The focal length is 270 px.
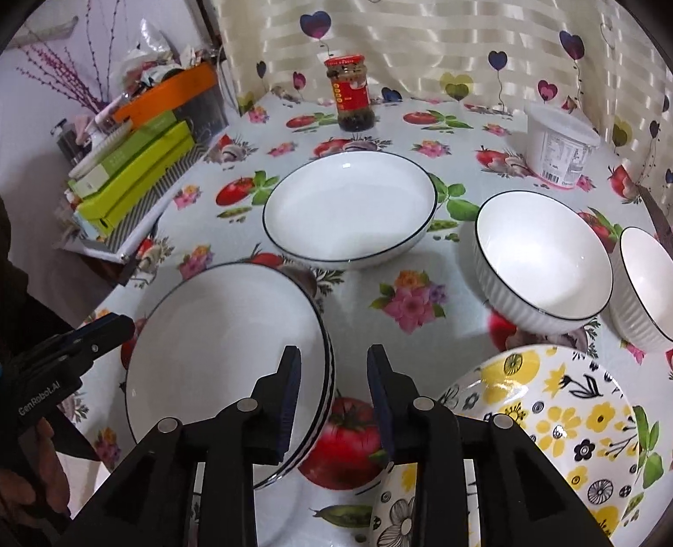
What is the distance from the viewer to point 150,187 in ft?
1.37

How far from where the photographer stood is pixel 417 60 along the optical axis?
0.39 m

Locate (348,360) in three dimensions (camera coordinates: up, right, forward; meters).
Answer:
(-0.063, 0.009, 0.188)

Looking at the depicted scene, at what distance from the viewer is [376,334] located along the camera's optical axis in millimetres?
195

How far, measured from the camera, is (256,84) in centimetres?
47.5

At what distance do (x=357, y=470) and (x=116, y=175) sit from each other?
567mm

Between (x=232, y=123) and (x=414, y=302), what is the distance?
735 millimetres

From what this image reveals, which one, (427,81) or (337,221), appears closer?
(337,221)

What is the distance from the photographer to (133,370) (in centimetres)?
16.0

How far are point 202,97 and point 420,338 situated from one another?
2.363 ft

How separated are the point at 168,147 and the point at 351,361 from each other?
0.55m

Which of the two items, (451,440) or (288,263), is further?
(288,263)

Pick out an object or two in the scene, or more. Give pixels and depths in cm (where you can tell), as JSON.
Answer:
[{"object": "jar-side deep plate", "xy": [349, 215], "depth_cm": 28.0}, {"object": "stacked white plates", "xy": [227, 358]}, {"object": "bowls", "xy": [545, 267], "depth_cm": 19.0}]

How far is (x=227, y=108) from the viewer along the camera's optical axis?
24.05 inches

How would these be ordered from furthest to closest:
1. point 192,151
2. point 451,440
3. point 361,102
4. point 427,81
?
point 192,151, point 427,81, point 361,102, point 451,440

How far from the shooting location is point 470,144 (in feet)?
1.11

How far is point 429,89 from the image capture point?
0.44m

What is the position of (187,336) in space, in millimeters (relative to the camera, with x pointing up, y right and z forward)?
(-51, -123, 193)
